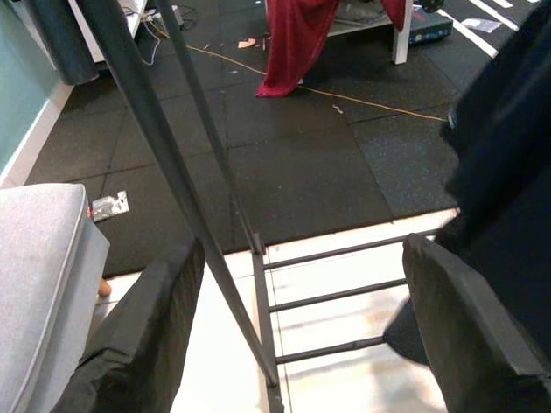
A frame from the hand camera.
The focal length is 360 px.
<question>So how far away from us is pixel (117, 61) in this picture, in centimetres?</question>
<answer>20.5 cm.</answer>
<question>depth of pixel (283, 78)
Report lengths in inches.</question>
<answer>55.5 in.</answer>
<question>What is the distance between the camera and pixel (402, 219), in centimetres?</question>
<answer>98.1 cm.</answer>
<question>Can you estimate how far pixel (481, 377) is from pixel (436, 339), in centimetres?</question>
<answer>1.5 cm.</answer>
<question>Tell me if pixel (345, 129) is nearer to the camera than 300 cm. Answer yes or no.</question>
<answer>Yes.</answer>
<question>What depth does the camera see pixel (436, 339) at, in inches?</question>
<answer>3.2 in.</answer>
